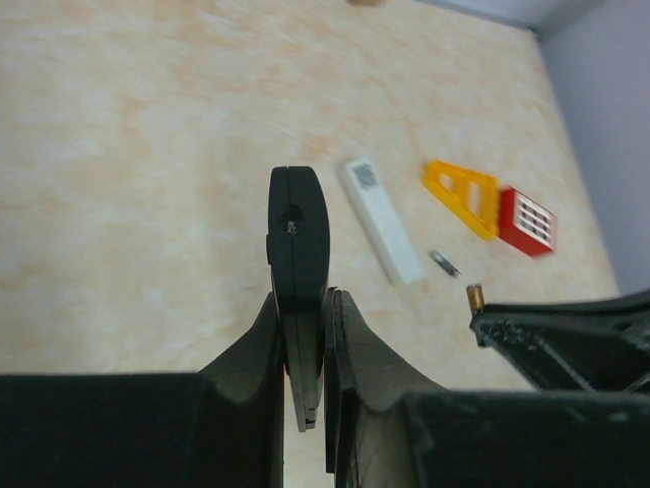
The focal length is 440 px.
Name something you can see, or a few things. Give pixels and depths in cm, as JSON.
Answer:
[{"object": "black remote", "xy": [299, 232], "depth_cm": 10.0}]

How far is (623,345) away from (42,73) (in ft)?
1.548

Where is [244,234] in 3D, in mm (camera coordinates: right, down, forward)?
(-80, -9, 429)

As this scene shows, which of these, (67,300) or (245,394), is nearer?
(245,394)

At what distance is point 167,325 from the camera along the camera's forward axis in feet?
1.218

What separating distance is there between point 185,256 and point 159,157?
0.098 meters

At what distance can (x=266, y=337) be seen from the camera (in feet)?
0.348

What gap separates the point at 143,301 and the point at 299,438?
7.43 inches

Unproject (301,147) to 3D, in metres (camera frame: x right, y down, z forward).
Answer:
(-0.027, -0.107, 0.490)

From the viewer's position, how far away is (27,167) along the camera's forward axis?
347 millimetres

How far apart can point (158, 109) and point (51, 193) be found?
128 mm

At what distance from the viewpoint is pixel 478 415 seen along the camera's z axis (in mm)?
40

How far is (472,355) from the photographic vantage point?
540 millimetres

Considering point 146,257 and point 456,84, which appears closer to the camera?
point 146,257

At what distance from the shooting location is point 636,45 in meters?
0.745

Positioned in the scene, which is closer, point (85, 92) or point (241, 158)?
point (85, 92)

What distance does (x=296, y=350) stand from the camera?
0.110 m

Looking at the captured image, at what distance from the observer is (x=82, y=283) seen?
347 millimetres
